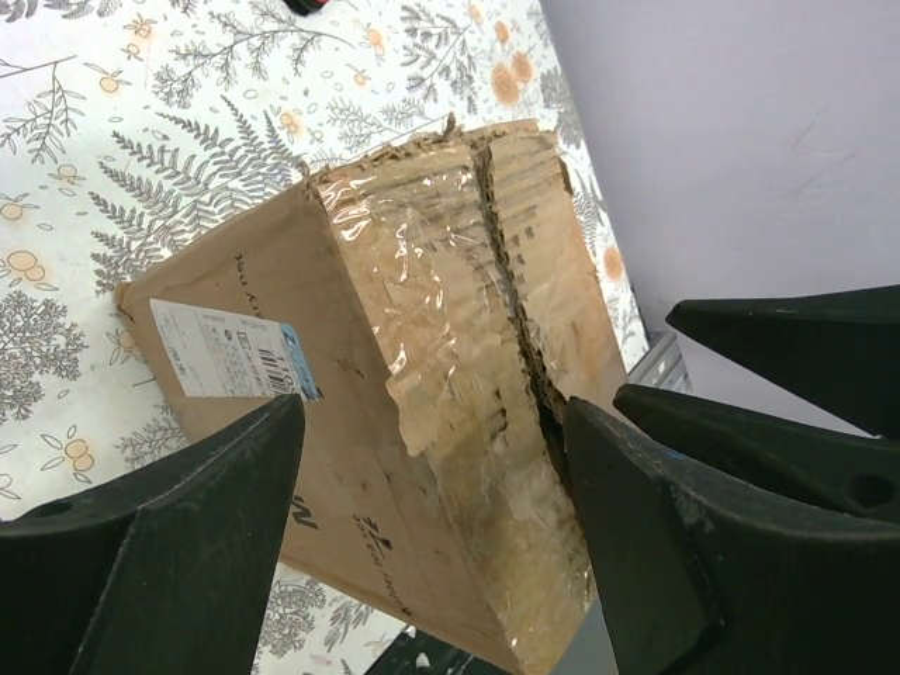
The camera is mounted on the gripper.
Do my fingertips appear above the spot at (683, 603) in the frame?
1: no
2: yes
2: yes
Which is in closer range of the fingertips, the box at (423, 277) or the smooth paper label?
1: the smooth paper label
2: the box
2: the box
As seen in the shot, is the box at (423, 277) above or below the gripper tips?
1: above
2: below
1: above
